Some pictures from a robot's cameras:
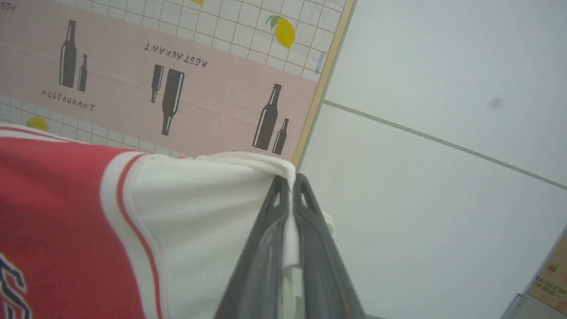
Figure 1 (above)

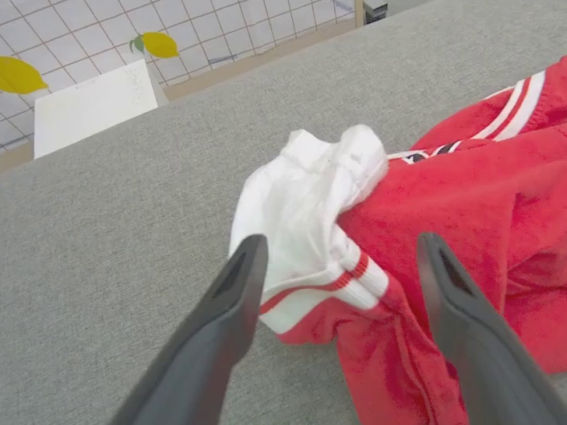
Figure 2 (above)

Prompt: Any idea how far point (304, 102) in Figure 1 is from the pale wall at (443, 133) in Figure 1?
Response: 49.6 cm

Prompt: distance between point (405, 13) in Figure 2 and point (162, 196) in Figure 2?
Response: 27.3 cm

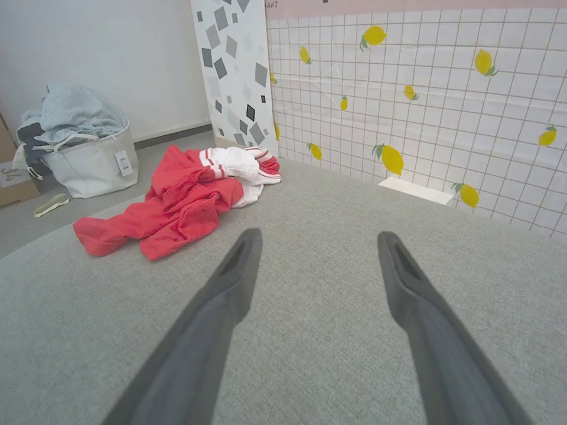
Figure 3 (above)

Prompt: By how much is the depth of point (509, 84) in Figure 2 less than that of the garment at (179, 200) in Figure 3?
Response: 11.6 cm

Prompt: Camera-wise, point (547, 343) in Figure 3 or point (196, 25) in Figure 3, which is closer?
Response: point (547, 343) in Figure 3

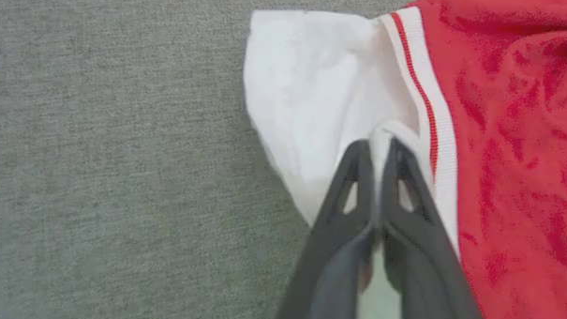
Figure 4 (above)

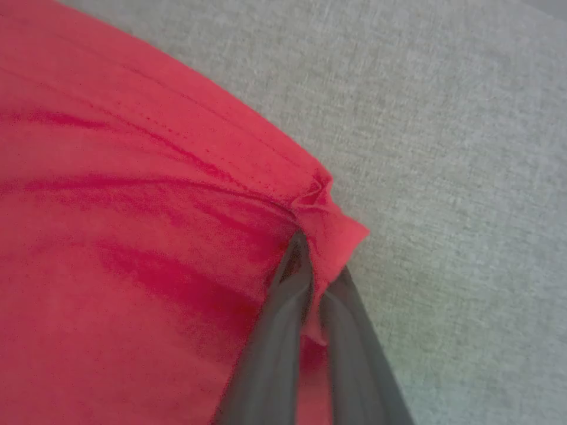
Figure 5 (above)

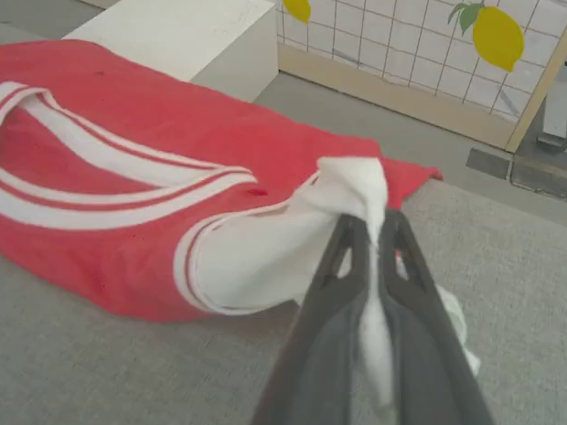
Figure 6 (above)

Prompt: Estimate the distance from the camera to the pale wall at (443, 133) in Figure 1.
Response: 73.0 cm

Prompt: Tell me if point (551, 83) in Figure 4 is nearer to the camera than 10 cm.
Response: no

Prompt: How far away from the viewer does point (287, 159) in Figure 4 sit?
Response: 14.7 cm

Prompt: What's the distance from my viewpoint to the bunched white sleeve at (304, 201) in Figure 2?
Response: 13.7 cm

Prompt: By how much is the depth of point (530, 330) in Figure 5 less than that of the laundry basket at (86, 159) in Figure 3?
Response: 122.1 cm

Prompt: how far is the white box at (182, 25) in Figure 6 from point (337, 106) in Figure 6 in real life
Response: 30.3 cm

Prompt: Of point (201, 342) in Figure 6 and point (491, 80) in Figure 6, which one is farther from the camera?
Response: point (491, 80) in Figure 6

